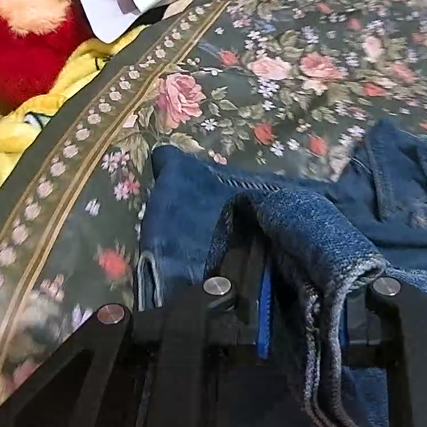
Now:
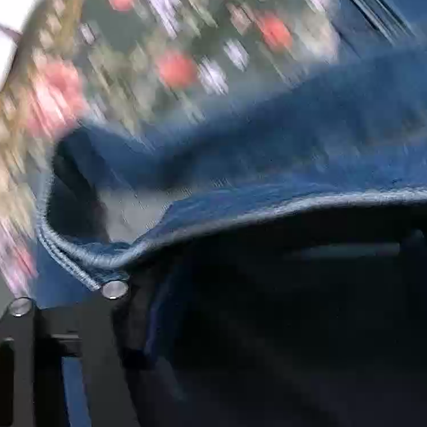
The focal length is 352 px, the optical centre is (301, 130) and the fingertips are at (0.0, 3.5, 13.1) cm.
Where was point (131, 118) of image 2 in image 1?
[230, 144]
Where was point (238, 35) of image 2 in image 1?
[298, 138]
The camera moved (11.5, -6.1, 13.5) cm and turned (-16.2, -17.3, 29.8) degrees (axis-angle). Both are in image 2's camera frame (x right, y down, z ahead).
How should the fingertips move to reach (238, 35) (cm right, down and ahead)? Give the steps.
In image 1: (298, 138)
Lens distortion: small
Corrected for the turn = (298, 138) rotated by (16.2, 17.3, -29.8) degrees = (383, 10)
Disparity in x = 383 - 238 = 145 px
Pixels from centre = 383 - 301 = 82 px
Depth = (focal length * move right - pixels from centre * move ahead) / disparity = (352 * 11.5 - 82 * 13.5) / 145 = (4048 - 1107) / 145 = 2941 / 145 = 20.3 cm
Right of the camera ≈ -3.8 cm
Down from the camera ≈ -5.7 cm
Offset = (right, down, depth) - fingertips = (-3.8, -5.7, 20.3) - (0.0, 3.5, 13.1) = (-3.8, -9.2, 7.2) cm
Would the fingertips close on that exact spot? no
